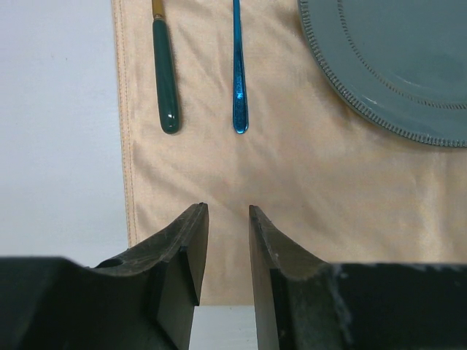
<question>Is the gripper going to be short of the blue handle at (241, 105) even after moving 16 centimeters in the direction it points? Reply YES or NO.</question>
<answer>NO</answer>
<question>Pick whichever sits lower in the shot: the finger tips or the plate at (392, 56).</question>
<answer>the finger tips</answer>
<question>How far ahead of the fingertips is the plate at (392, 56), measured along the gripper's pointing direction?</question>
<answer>10.9 centimeters</answer>
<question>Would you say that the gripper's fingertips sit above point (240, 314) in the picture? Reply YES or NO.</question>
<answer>YES</answer>
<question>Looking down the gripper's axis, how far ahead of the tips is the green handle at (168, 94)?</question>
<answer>9.3 centimeters</answer>
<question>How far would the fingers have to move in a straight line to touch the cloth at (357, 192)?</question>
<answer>11.3 centimeters</answer>
